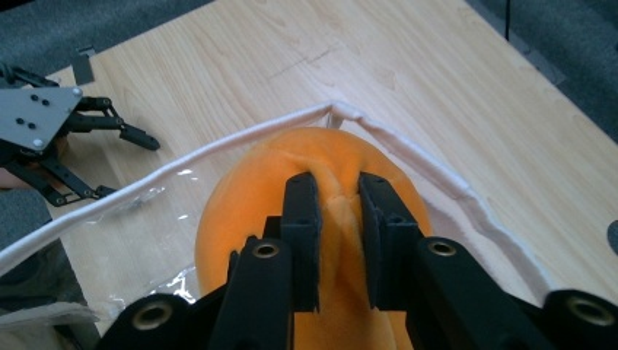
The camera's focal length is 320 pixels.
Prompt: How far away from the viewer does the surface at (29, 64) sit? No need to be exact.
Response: About 112 cm

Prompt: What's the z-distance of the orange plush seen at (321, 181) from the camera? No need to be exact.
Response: About 10 cm

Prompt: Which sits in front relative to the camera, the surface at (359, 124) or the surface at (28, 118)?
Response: The surface at (28, 118)

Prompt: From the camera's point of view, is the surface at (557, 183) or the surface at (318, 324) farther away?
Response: The surface at (557, 183)

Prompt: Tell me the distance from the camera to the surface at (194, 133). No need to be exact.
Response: About 37 cm

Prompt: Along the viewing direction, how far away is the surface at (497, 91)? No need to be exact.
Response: About 40 cm

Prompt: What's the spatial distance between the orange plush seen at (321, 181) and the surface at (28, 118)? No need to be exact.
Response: About 28 cm

